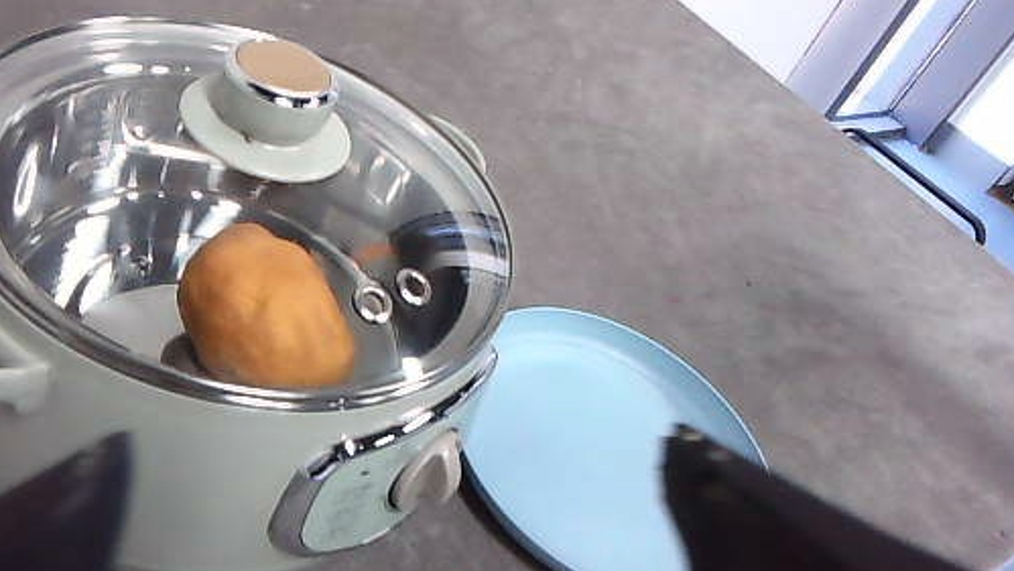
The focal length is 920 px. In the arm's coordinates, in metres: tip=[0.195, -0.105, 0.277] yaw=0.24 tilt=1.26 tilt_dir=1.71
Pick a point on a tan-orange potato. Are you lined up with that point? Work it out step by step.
Tan-orange potato: pixel (269, 311)
Where the gripper would land if it went straight down: below the image
Gap right in the image ≈ -0.006 m
Gap up in the image ≈ 0.204 m
Image right, in the arm's axes = (cos(yaw), sin(yaw)) = (cos(0.24), sin(0.24)) = (0.971, 0.238)
Image up, in the arm's axes = (-sin(yaw), cos(yaw)) = (-0.238, 0.971)
Move = gap right · image right + gap up · image up = -0.006 · (0.971, 0.238) + 0.204 · (-0.238, 0.971) = (-0.054, 0.197) m
Goal = tip + move = (0.195, -0.105) + (-0.054, 0.197) = (0.141, 0.092) m
Distance to move = √((-0.054)² + 0.197²) = 0.204 m
Lined up (within 0.02 m)? 0.204 ≥ 0.02, so no
